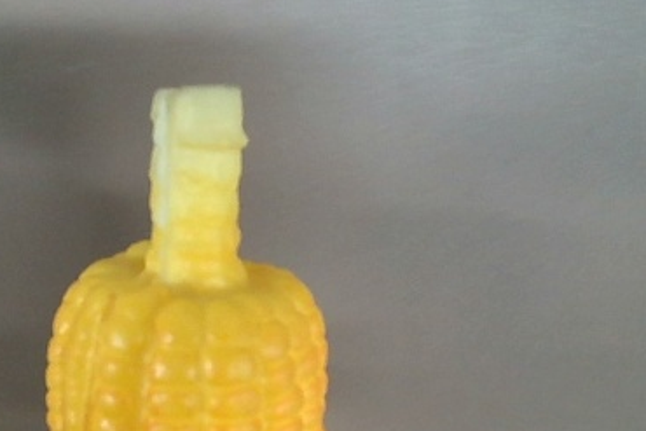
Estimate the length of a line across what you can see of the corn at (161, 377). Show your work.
Physical span ≈ 4.9 cm
Opposite edges: (48, 377), (325, 377)
Span in the image = 325 − 48 = 277 px
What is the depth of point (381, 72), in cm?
19.3
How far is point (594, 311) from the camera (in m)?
0.215
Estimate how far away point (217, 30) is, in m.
0.191
